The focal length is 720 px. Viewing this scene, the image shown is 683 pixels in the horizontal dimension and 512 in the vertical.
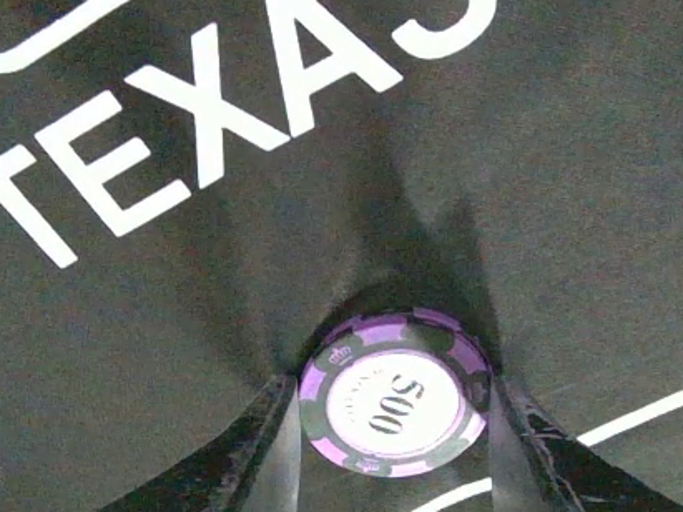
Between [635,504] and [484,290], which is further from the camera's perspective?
[484,290]

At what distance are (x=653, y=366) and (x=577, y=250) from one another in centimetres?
3.6

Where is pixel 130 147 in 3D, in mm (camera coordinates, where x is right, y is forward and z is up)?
(-36, 128, 18)

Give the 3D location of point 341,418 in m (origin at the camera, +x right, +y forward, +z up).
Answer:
(0.000, 0.146, -0.033)

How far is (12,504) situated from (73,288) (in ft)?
0.20

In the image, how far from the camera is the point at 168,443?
0.519 ft

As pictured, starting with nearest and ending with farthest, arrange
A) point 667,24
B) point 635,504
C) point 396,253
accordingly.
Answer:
point 635,504 → point 667,24 → point 396,253

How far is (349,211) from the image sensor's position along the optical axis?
0.13 metres

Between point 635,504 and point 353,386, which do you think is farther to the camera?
point 353,386

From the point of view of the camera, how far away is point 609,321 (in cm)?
14.3

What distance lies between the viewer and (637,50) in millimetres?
119

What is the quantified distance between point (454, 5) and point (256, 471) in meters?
0.08

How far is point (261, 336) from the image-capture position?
5.72 inches

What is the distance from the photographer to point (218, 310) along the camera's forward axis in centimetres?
14.3

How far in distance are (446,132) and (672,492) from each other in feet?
0.36

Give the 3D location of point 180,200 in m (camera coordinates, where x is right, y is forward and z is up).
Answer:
(-0.028, 0.132, 0.010)

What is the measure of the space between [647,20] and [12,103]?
10.6 cm

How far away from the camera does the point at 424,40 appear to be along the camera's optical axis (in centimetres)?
11.9

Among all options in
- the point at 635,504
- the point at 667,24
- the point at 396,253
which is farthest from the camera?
the point at 396,253

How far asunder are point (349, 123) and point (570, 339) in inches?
2.54

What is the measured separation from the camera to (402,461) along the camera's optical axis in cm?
15.1

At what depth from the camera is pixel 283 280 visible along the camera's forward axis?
13.9 centimetres
